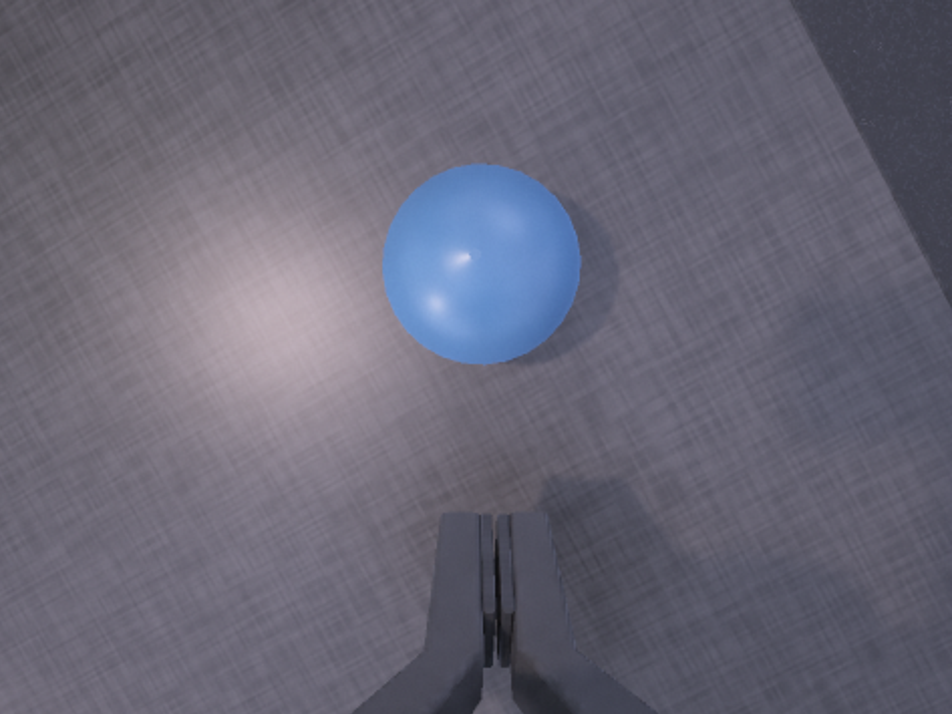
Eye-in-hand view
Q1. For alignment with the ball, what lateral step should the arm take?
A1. Left 0.2 cm.

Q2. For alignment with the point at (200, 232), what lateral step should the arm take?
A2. Left 7.3 cm.

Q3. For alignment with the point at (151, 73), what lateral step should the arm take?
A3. Left 8.4 cm.

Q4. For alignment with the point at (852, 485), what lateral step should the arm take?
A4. Right 9.0 cm.

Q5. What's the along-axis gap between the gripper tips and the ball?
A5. 3.3 cm.

